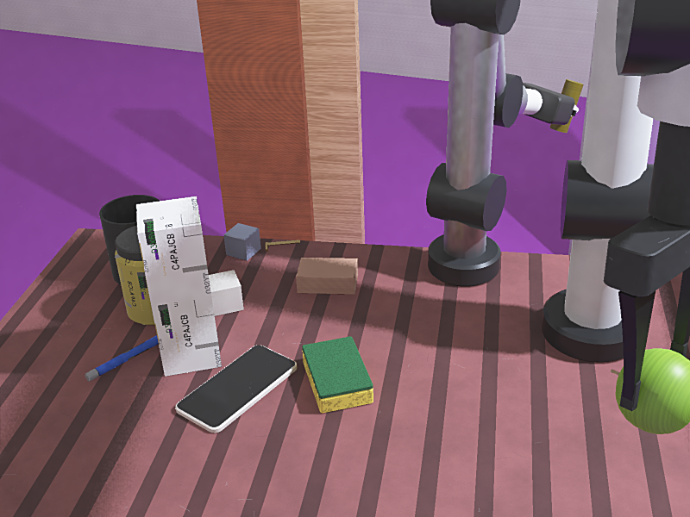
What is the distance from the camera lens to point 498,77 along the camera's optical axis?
3.999ft

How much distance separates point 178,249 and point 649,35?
632mm

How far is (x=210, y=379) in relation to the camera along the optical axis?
106.7 cm

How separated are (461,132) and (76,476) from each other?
2.059 feet

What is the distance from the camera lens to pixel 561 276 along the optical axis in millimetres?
1246

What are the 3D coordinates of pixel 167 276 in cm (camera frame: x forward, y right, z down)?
(101.4, -20.7, 2.1)

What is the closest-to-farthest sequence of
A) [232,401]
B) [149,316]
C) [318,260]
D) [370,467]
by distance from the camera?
1. [370,467]
2. [232,401]
3. [149,316]
4. [318,260]

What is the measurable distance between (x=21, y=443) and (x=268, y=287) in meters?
0.402

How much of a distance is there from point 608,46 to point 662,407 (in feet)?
1.513

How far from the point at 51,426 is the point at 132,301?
0.686ft

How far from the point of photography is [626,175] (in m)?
0.974

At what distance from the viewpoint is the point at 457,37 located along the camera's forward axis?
42.26 inches

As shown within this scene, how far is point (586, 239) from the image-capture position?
1023mm

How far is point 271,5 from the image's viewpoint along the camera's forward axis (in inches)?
92.34

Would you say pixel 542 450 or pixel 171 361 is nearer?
pixel 542 450

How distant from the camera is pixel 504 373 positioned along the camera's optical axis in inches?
42.06

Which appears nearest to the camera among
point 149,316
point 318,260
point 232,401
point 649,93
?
point 649,93

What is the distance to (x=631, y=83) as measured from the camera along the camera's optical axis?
0.932 m

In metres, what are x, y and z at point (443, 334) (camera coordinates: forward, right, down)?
(1.139, 0.130, 0.100)

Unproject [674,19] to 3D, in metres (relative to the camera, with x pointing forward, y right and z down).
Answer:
(0.488, 0.185, -0.135)

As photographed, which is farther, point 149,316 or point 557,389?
point 149,316

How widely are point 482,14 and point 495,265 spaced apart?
1.200 ft
